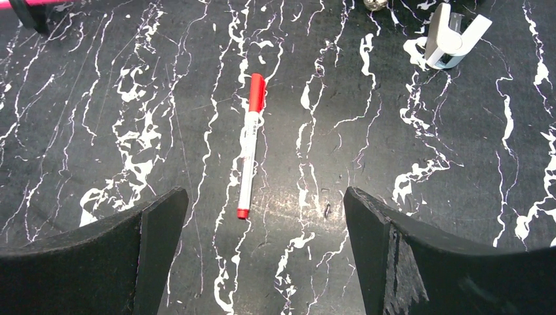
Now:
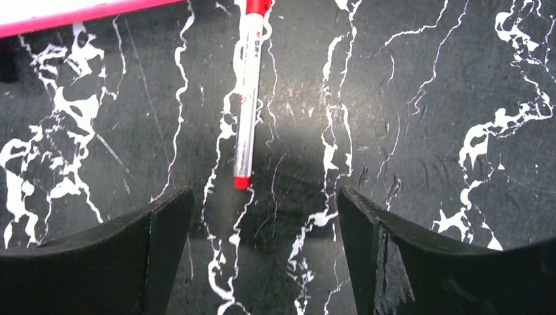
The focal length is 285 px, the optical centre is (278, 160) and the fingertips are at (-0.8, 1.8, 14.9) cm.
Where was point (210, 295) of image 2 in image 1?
[215, 308]
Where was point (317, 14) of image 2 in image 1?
[291, 112]
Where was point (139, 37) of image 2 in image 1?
[183, 126]
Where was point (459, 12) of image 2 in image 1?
[377, 109]
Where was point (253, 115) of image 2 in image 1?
[251, 170]
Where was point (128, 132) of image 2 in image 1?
[168, 183]
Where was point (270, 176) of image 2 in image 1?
[262, 211]
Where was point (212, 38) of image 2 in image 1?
[227, 126]
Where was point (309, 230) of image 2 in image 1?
[290, 251]
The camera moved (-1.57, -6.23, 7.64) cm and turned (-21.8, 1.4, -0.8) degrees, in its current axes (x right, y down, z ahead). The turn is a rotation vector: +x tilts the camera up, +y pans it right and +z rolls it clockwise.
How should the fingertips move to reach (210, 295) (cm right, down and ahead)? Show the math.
Same point in image 1: (215, 308)
Lens distortion: small
With the camera's turn undone = (215, 308) rotated by (21.8, -1.4, 0.8) degrees = (214, 188)
Disparity in y = 188 - 295 = -107 px
Pixels from centre = 188 - 160 = 28 px
Depth = (focal length * move down - pixels from centre * move ahead) / disparity = (285 * (-6.23) - 28 * 7.64) / (-107) = (-1775.55 - 213.92) / (-107) = -1989.47 / (-107) = 18.6 cm
Right of the camera = (x - centre x) * depth / focal length = (210 - 278) * 18.6 / 285 = -4.4 cm
Down from the camera = (y - centre y) * depth / focal length = (295 - 160) * 18.6 / 285 = 8.8 cm
From the fingertips = (right, down, depth) - fingertips = (-4.4, 8.8, 18.6) - (-0.8, 1.8, 14.9) = (-3.6, 7.0, 3.7) cm
Between the fingers? no
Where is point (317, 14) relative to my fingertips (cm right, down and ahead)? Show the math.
Same point in image 1: (291, 112)
Lens distortion: small
With the camera's turn undone = (291, 112) rotated by (21.8, -1.4, 0.8) degrees = (287, -13)
Disparity in x = 287 - 317 = -30 px
Pixels from centre = 287 - 278 = 9 px
Depth = (focal length * move right - pixels from centre * move ahead) / disparity = (285 * (-1.57) - 9 * 7.64) / (-30) = (-447.45 - 68.76) / (-30) = -516.21 / (-30) = 17.2 cm
Right of the camera = (x - centre x) * depth / focal length = (317 - 278) * 17.2 / 285 = 2.4 cm
Down from the camera = (y - centre y) * depth / focal length = (14 - 160) * 17.2 / 285 = -8.8 cm
From the fingertips = (right, down, depth) - fingertips = (2.4, -8.8, 17.2) - (-0.8, 1.8, 14.9) = (3.2, -10.6, 2.3) cm
Between the fingers? no
